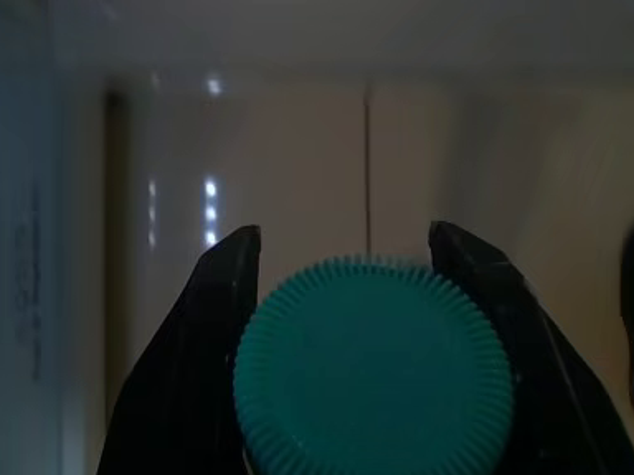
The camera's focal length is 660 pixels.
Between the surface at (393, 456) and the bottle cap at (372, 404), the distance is 5 millimetres.
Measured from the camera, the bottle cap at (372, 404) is 68 millimetres away.
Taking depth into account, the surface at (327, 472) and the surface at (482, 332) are 23 millimetres apart.
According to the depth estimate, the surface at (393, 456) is 65 millimetres from the camera.
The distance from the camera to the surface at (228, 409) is 73 millimetres.
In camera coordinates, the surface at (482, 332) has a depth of 73 millimetres.
